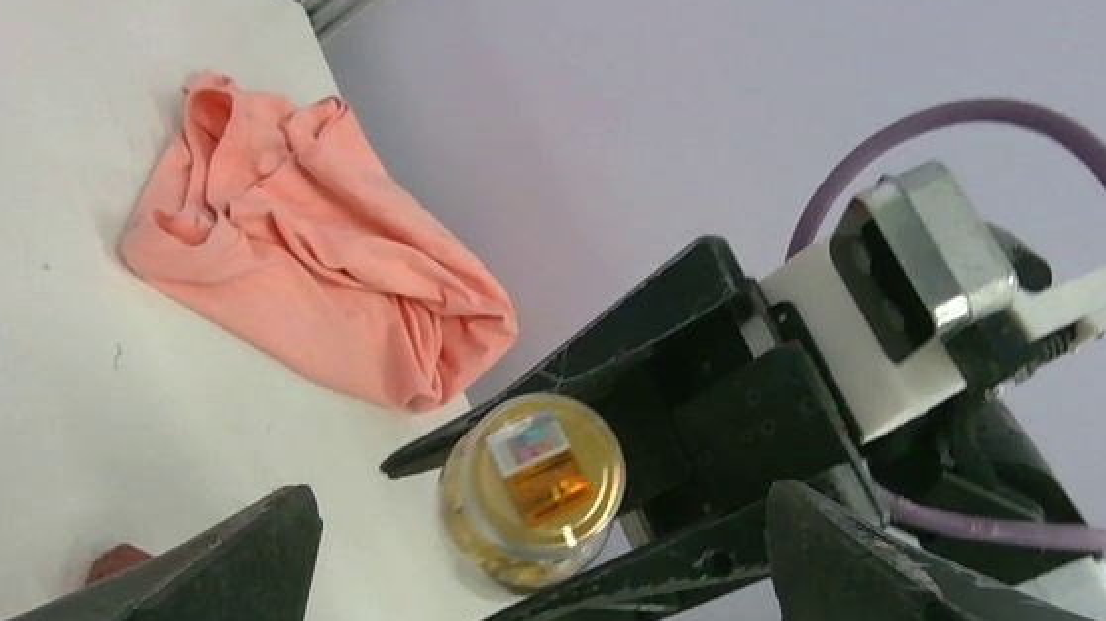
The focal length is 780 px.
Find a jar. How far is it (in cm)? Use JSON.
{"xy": [532, 481], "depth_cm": 18.7}
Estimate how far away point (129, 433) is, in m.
0.420
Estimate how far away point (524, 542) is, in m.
0.188
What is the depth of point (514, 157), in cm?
78.7
